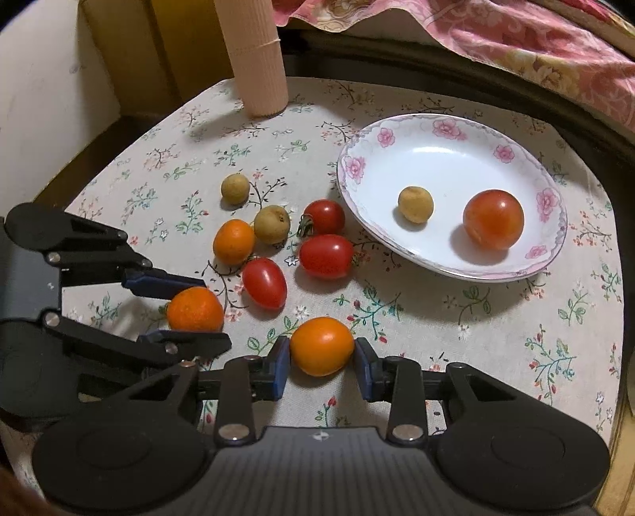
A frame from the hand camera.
Work out which of the floral plate and the orange at [322, 344] is closer to the camera. The orange.
What's the camera's distance to the ribbed pink roll (cm)? Approx. 21.2 cm.
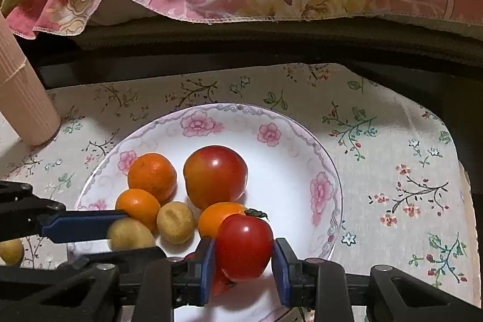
Work out which of the red cherry tomato at [244, 237] and the tall pale pink ribbed cylinder is closer to the camera. The red cherry tomato.
What's the camera's distance to the tan fruit at [127, 232] (cm)? Approx. 16.9 cm.
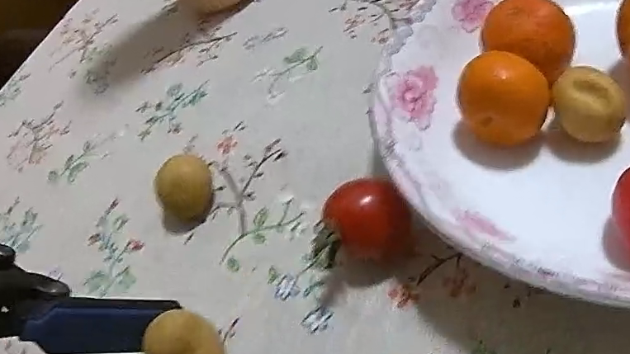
What's the camera's distance to the white flowered plate (cm)? Approx. 19.4 cm.
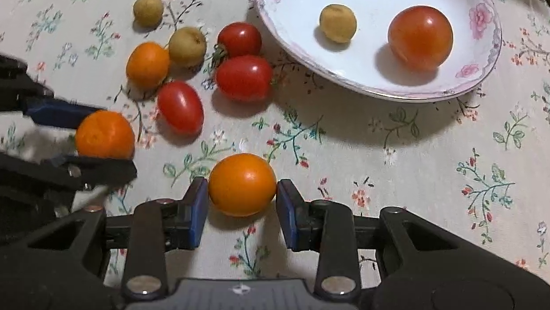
What's the camera's distance to the orange at [243, 183] (cm)? Approx. 14.0 cm.
